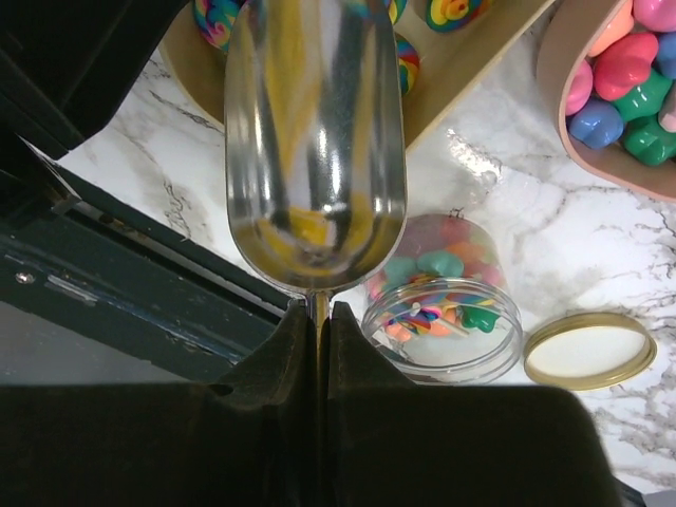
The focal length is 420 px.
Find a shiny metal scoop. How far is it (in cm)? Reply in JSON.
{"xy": [315, 171], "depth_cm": 11.6}
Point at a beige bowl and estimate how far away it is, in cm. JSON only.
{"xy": [581, 20], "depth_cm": 13.4}
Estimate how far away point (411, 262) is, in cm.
21.9
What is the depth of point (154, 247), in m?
0.28
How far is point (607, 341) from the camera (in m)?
0.30
